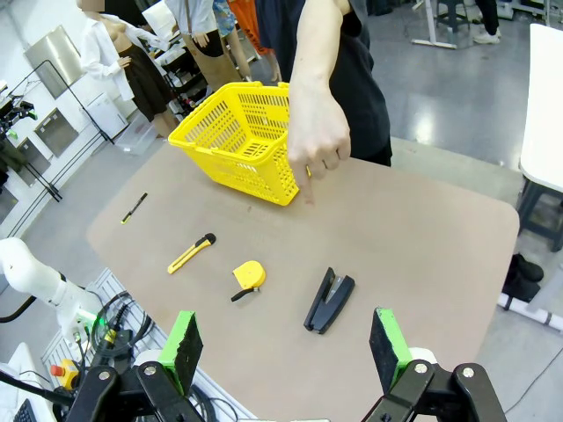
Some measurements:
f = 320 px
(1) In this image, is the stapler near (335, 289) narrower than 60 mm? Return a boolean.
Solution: true
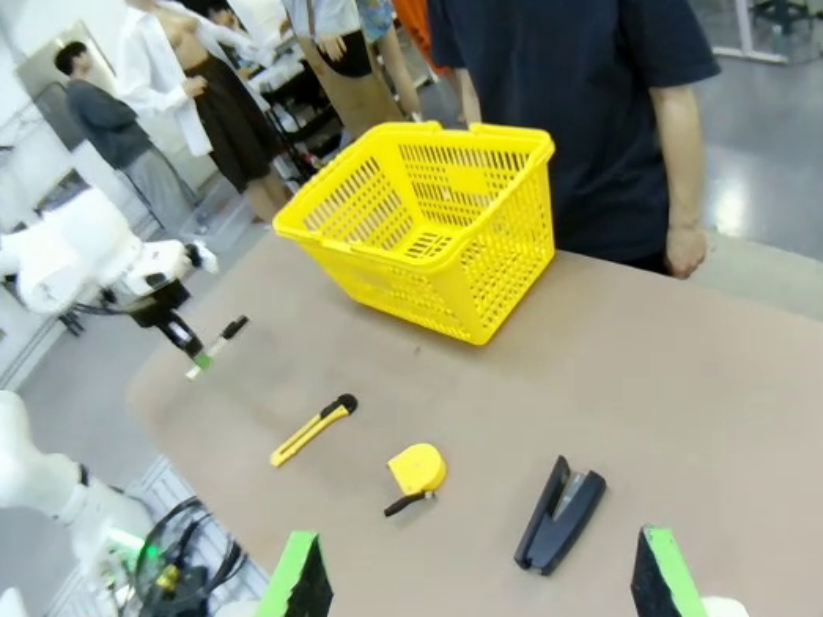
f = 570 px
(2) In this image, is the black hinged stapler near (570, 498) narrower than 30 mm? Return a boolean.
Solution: false
